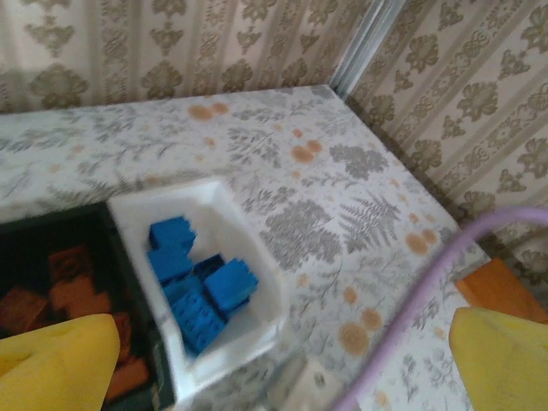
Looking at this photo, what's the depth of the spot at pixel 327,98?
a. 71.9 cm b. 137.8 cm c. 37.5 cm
a.

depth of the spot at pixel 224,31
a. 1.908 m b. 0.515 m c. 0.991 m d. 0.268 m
b.

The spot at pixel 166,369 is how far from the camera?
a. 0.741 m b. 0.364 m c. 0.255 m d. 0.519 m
c.

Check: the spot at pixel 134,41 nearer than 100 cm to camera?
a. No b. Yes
b.

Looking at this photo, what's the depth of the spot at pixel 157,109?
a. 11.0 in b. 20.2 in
b.

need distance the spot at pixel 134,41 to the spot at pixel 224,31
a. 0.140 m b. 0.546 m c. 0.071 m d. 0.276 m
a.

